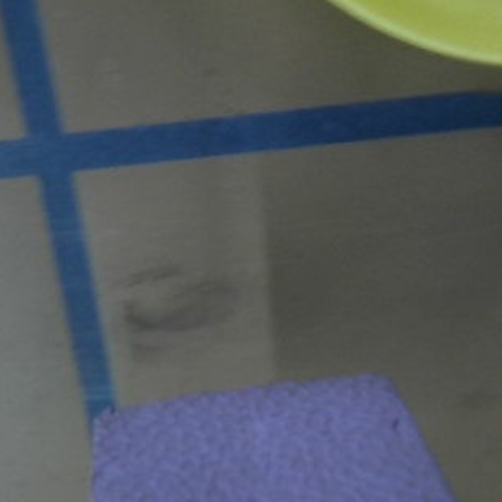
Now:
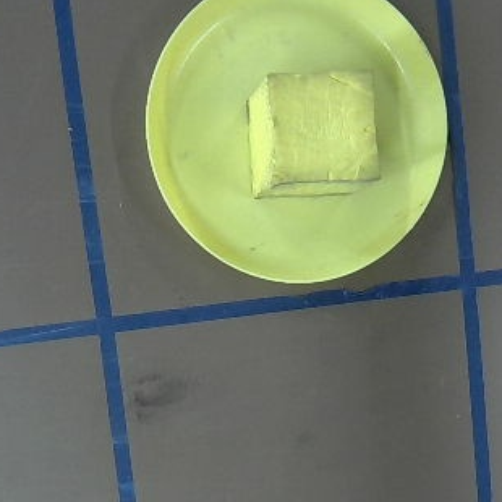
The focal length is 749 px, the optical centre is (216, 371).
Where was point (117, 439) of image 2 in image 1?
[91, 392]
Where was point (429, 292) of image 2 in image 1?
out of view
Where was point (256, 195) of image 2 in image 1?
out of view
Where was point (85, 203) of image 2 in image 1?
out of view
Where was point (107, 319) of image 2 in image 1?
[52, 141]
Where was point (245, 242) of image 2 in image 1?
out of view
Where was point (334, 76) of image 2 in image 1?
out of view
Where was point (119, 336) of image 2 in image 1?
[82, 179]
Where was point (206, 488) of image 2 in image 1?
hidden
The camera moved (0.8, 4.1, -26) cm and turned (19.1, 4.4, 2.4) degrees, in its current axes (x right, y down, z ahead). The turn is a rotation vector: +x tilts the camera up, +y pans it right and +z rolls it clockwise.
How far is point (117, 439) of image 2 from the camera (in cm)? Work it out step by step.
Match in image 1: (91, 392)
Lens distortion: small
Without the rotation = (91, 392) rotated by (-19.1, -4.4, -2.4) degrees = (26, 664)
Disparity in y = 664 − 439 = 225 px
Pixels from centre = 664 − 371 = 293 px
Depth = (focal length × move down − pixels from centre × move ahead) / disparity = (749 × 4.1 − 293 × (-26)) / 225 = (3070.9 − (-7618)) / 225 = 10688.9 / 225 = 47.5 cm
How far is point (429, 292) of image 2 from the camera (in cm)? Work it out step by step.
Match in image 1: out of view, so can't triangulate
Depth by eye ≈ 48.7 cm
